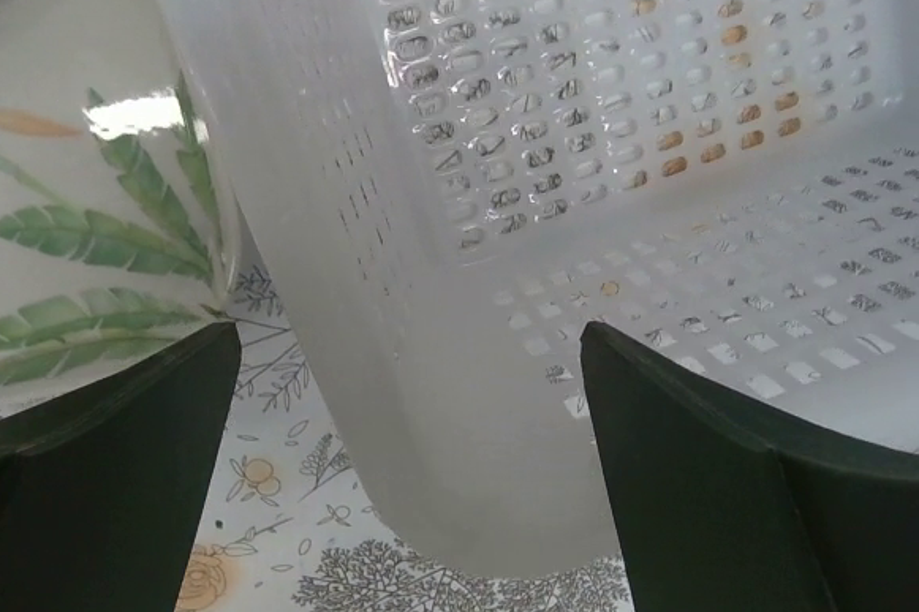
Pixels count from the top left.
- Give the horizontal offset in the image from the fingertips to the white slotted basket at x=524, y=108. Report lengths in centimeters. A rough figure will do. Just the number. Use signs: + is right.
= 4
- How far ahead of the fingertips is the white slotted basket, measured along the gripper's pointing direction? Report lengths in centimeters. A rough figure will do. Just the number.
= 10
